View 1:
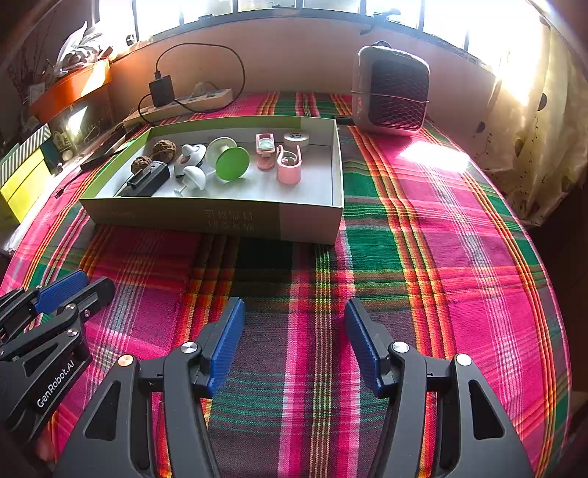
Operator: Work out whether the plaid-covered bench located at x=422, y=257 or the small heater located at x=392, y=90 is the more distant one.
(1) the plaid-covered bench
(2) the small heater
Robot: 2
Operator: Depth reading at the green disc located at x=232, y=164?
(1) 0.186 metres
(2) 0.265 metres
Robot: 1
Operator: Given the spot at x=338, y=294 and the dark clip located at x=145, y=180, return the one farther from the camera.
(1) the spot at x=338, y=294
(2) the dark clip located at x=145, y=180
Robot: 2
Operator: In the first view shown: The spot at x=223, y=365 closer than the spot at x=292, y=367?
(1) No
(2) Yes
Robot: 2
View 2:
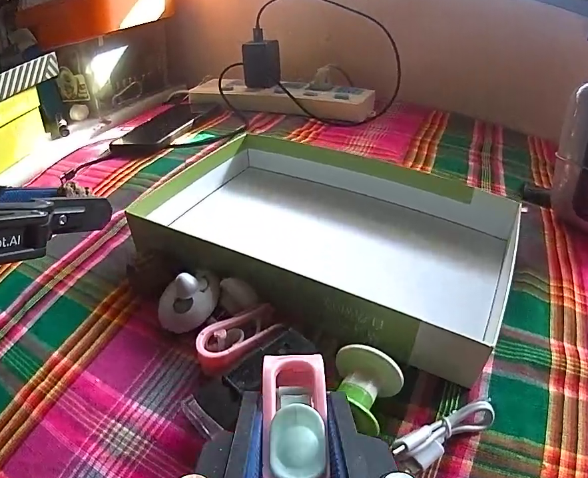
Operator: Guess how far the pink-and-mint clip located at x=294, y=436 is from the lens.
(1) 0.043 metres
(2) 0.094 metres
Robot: 2
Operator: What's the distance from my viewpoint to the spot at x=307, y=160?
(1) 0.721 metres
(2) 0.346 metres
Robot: 2
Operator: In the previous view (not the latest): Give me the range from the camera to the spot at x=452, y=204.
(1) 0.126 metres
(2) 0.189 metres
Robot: 2
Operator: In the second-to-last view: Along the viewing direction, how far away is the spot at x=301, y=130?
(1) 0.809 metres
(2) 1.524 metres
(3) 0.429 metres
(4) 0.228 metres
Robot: 4
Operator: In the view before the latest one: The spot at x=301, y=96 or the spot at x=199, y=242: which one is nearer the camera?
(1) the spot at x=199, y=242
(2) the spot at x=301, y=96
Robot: 1
